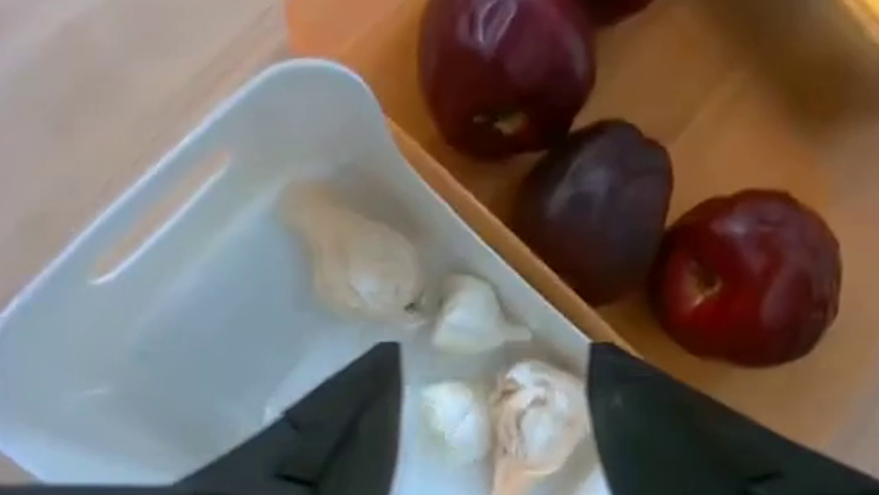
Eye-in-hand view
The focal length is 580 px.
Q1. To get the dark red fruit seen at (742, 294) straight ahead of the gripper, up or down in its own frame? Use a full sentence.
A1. To aim directly at the dark red fruit seen at (742, 294), the end effector must shift, in its own frame, down.

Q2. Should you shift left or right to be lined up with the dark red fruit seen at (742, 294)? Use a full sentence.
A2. Relative to the gripper, the dark red fruit seen at (742, 294) is on the right.

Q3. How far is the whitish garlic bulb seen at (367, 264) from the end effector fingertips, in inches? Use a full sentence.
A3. Measured from the fingertips, the whitish garlic bulb seen at (367, 264) is 4.4 in away.

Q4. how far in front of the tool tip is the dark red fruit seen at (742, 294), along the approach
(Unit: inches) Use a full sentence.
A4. Moving straight along its axis, the tool tip reaches the level of the dark red fruit seen at (742, 294) after 4.2 in.

